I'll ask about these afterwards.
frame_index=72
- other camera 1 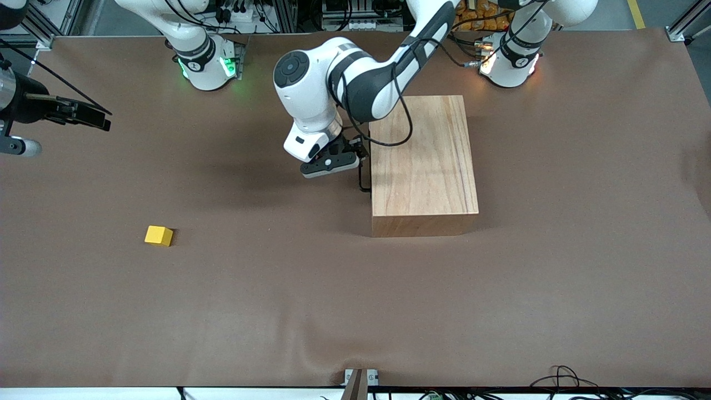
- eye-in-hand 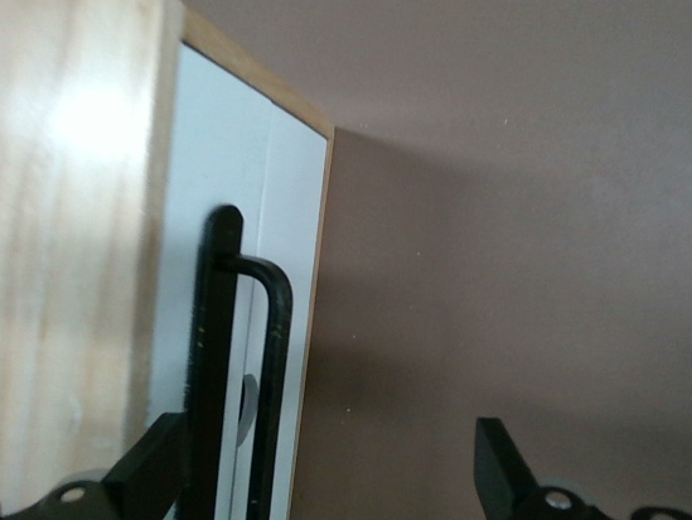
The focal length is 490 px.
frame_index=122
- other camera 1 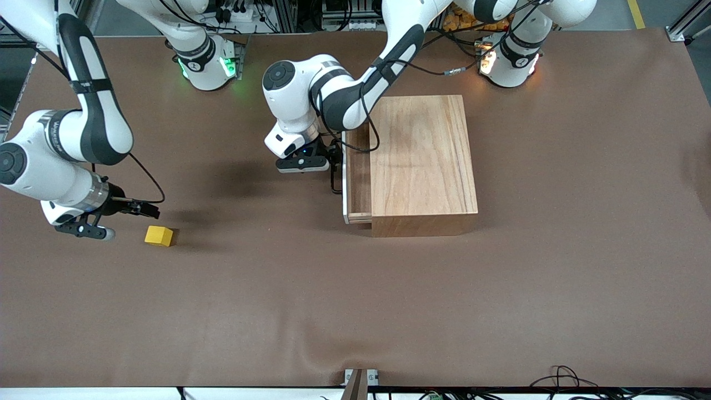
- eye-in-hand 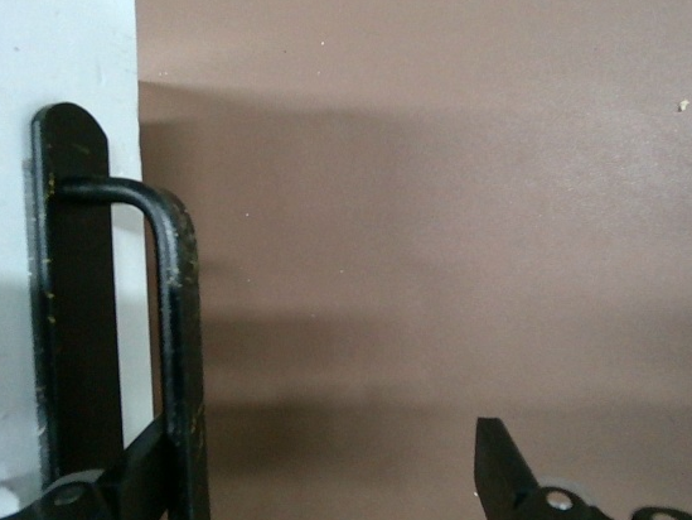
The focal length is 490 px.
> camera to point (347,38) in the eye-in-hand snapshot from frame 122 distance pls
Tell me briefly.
Somewhere near 276 mm.
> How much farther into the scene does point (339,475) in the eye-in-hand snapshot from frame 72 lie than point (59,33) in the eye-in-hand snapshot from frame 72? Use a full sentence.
Point (339,475) in the eye-in-hand snapshot from frame 72 sits 209 mm further back.
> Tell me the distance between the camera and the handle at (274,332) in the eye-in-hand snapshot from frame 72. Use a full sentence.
The handle at (274,332) in the eye-in-hand snapshot from frame 72 sits about 198 mm away.
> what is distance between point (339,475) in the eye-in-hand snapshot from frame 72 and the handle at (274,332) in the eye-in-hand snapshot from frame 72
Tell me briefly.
approx 216 mm
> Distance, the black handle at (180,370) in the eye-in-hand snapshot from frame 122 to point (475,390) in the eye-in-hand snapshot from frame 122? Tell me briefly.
My estimate is 187 mm.
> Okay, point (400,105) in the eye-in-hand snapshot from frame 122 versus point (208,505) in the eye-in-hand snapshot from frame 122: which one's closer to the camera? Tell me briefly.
Point (208,505) in the eye-in-hand snapshot from frame 122 is closer.
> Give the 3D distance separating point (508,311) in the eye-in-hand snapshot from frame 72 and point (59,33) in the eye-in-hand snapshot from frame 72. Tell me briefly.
My estimate is 288 mm.
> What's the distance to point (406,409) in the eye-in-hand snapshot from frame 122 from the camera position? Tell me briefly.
Approximately 276 mm.
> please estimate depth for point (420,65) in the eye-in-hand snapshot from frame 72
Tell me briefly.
Estimated at 338 mm.
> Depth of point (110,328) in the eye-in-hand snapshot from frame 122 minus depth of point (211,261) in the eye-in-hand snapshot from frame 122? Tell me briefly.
Just about -126 mm.
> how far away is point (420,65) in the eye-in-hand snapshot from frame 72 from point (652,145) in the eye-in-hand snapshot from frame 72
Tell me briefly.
About 161 mm, straight-line.
